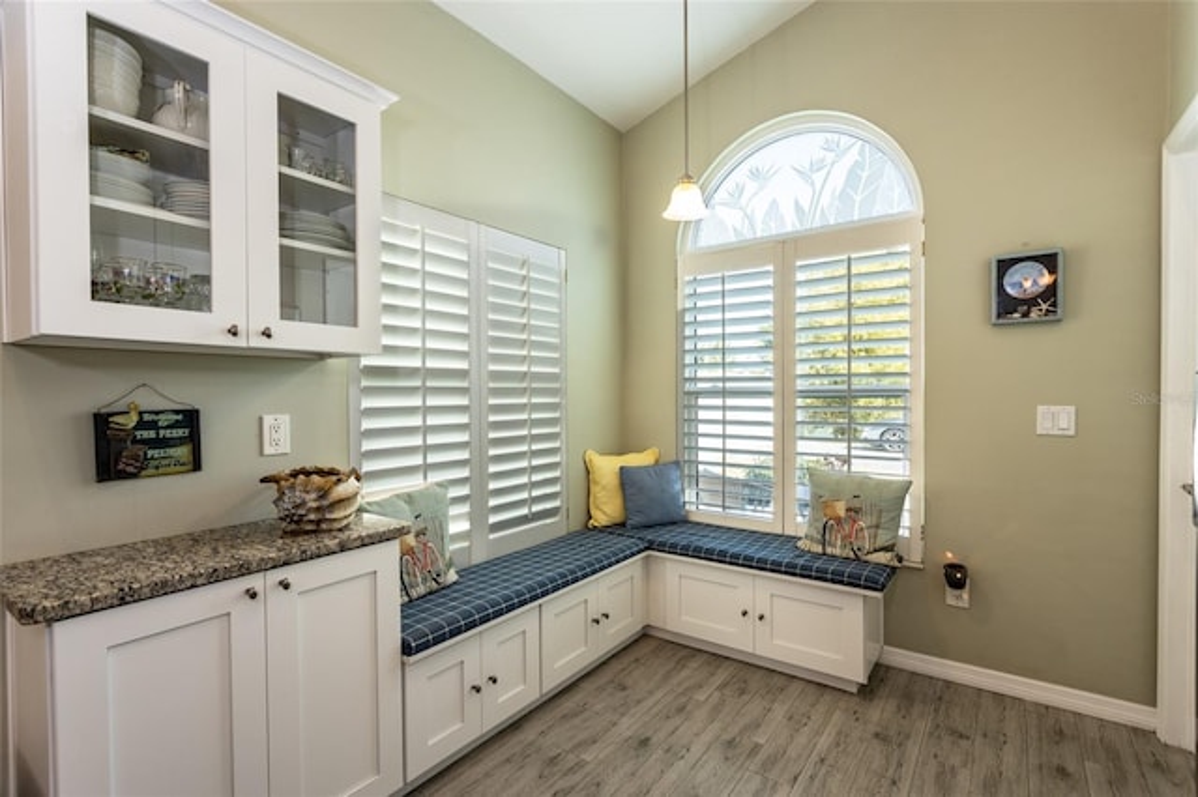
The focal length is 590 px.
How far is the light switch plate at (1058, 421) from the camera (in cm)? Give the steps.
Edges: (1035, 420), (1076, 420)
True size ~ 16.8 cm
Apparent size = 1076 - 1035 = 41 px
Distance = focal length * true size / apparent size = 590 * 16.8 / 41 = 241.8 cm
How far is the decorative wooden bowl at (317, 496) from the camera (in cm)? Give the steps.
Edges: (259, 482), (361, 482)
True size ~ 30.1 cm
Apparent size = 361 - 259 = 102 px
Distance = focal length * true size / apparent size = 590 * 30.1 / 102 = 174.1 cm
